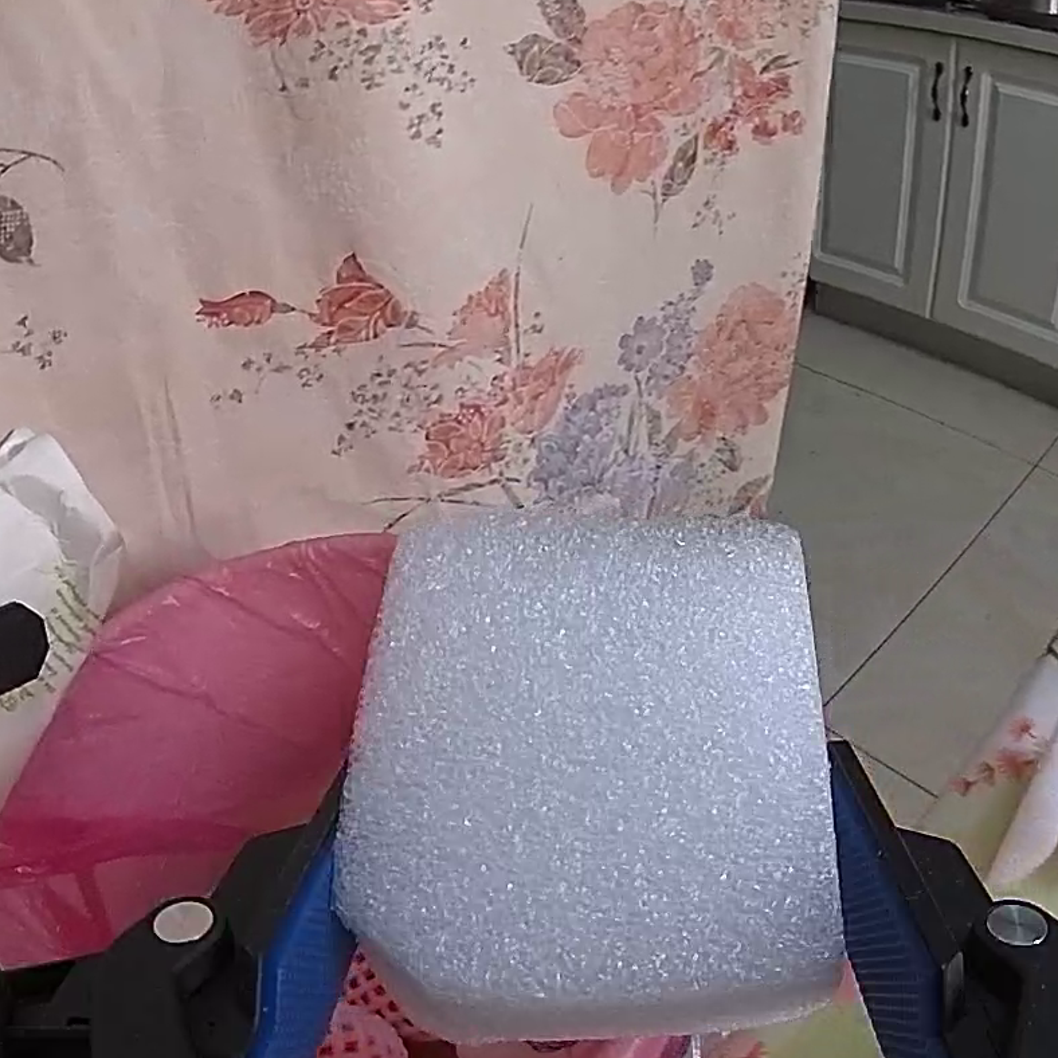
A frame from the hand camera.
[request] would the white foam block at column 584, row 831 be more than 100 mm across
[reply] nope
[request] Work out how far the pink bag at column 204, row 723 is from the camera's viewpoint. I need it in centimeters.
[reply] Approximately 30.4 cm.
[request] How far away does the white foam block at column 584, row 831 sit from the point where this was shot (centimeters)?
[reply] It's about 8.9 cm away.
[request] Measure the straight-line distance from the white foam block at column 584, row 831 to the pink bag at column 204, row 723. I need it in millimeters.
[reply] It's about 269 mm.
